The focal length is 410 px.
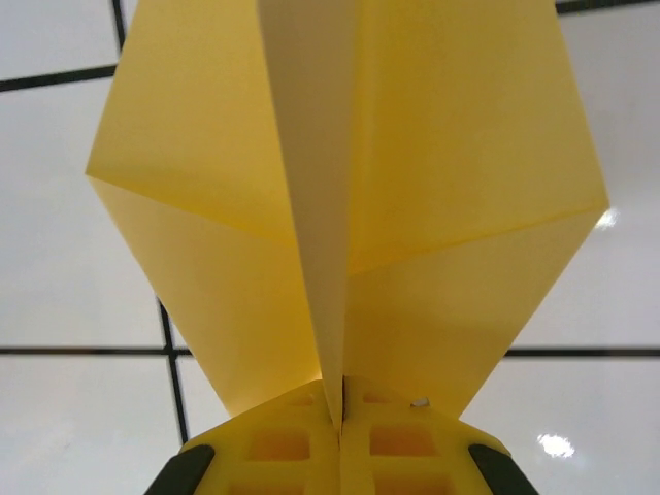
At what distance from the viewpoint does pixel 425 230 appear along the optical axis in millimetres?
91

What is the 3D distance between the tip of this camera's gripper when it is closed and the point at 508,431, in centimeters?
7.7

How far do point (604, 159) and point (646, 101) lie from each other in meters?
0.018

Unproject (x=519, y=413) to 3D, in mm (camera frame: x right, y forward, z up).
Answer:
(63, 134, -53)

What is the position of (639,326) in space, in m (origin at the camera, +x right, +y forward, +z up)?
(0.094, 0.122, -0.023)

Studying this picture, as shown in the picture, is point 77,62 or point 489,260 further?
point 77,62

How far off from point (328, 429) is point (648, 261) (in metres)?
0.110

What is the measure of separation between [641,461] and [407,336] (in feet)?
0.330

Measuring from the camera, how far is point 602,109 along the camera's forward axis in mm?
113

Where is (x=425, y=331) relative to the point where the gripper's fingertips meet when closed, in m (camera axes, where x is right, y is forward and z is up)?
(0.021, 0.004, 0.015)

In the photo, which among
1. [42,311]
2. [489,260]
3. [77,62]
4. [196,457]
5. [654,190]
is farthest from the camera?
[42,311]

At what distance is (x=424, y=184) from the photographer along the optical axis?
0.092 meters

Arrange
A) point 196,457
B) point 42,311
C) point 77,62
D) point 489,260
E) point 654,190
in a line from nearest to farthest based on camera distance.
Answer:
point 196,457
point 489,260
point 654,190
point 77,62
point 42,311

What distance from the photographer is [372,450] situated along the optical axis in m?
0.069

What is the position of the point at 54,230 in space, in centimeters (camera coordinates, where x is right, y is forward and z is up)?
(-10.3, 15.0, 0.8)

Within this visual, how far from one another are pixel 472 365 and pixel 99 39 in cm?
15.3

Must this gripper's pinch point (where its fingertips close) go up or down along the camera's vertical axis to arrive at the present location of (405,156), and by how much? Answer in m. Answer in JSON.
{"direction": "up", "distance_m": 0.056}

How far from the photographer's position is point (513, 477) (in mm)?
54

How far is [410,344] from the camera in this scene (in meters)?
0.098

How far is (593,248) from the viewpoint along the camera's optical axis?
0.120 m

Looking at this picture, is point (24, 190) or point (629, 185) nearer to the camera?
point (629, 185)

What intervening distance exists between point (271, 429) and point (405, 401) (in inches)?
1.01

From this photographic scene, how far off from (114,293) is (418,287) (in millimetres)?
116

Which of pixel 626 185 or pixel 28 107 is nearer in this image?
pixel 626 185

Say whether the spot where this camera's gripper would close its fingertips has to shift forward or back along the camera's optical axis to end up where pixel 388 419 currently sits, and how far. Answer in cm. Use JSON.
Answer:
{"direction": "back", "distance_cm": 2.2}

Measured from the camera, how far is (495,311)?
9.9cm

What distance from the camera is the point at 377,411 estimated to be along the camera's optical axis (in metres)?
0.074
